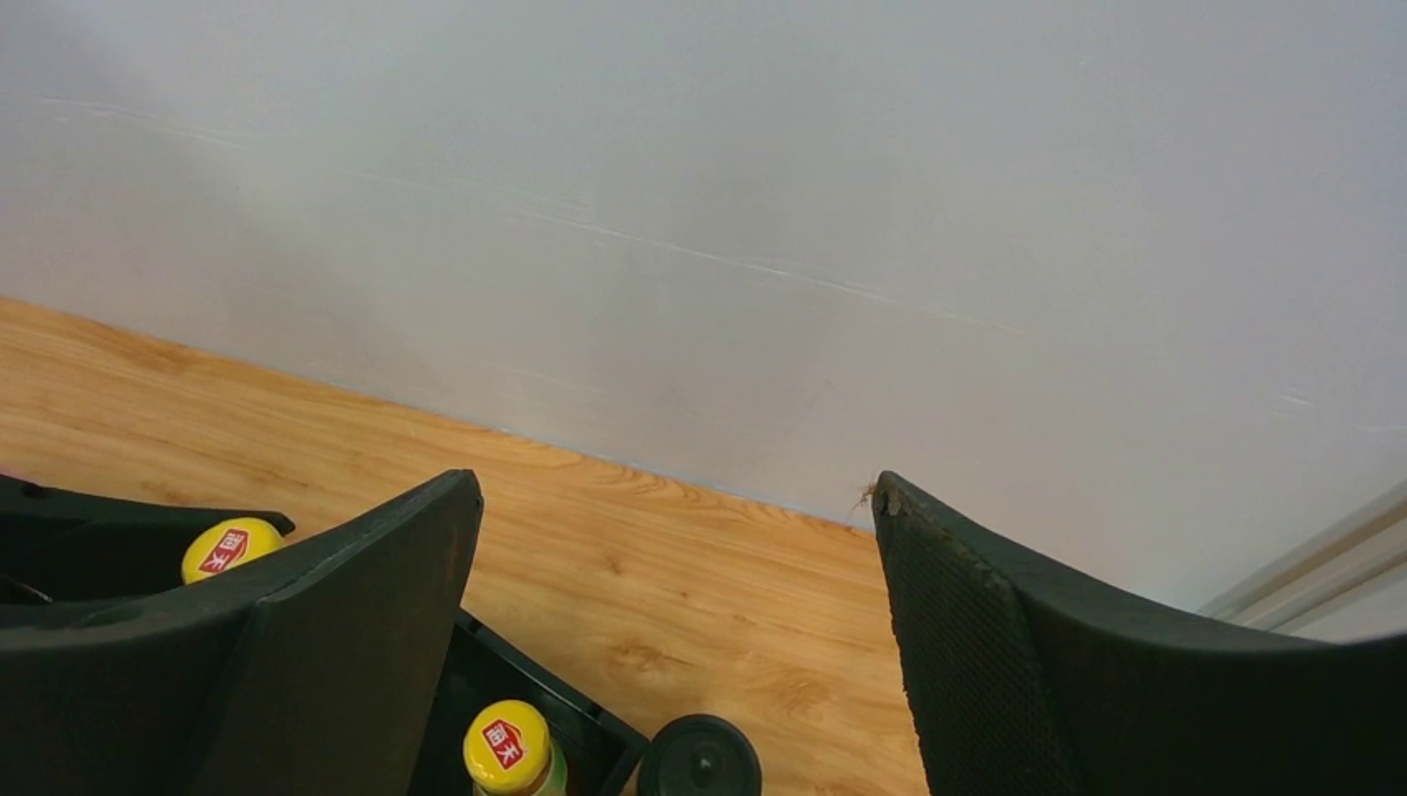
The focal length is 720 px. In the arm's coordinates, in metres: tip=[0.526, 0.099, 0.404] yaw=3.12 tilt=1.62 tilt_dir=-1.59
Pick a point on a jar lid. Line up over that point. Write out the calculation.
Jar lid: at (701, 755)
Spot straight below the gripper: below the picture
Error right in the picture ~ 0.037 m
Error up in the picture ~ 0.024 m
Picture right, in the arm's axes = (cos(yaw), sin(yaw)) = (cos(3.12), sin(3.12)) = (-1.000, 0.022)
Picture up, in the arm's axes = (-sin(yaw), cos(yaw)) = (-0.022, -1.000)
Move = error right * picture right + error up * picture up = 0.037 * (-1.000, 0.022) + 0.024 * (-0.022, -1.000) = (-0.038, -0.023) m
Target = tip + move = (0.526, 0.099) + (-0.038, -0.023) = (0.488, 0.076) m
Length of the move = sqrt((-0.038)**2 + (-0.023)**2) = 0.044 m
Lined up before the move (within 0.02 m)? 0.044 >= 0.02, so no
